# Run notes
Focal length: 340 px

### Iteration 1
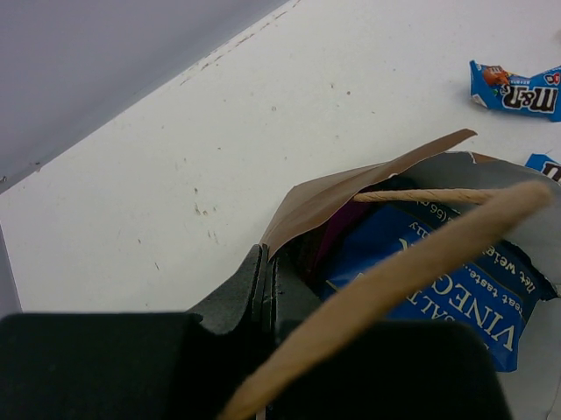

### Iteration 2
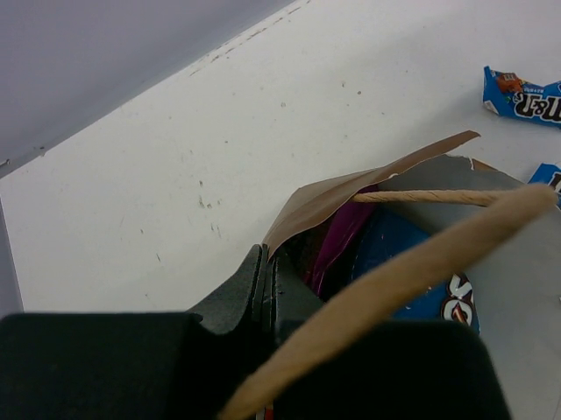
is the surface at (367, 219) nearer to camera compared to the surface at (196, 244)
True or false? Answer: true
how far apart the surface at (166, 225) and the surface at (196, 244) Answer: 55 mm
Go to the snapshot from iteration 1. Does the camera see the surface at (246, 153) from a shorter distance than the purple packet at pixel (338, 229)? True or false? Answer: false
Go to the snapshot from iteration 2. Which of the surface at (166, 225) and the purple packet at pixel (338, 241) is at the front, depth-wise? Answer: the purple packet at pixel (338, 241)
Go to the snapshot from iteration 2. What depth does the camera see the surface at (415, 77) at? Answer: 467 mm
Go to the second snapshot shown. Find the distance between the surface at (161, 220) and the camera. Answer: 478 mm
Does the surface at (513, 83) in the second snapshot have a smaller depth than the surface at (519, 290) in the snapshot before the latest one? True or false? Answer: false
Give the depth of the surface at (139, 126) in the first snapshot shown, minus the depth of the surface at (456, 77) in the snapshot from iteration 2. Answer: 90 mm
